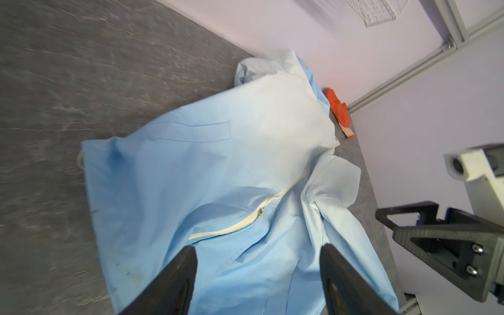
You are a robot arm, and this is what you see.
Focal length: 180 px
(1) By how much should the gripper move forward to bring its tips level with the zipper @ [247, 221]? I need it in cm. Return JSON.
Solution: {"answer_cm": 14.6}
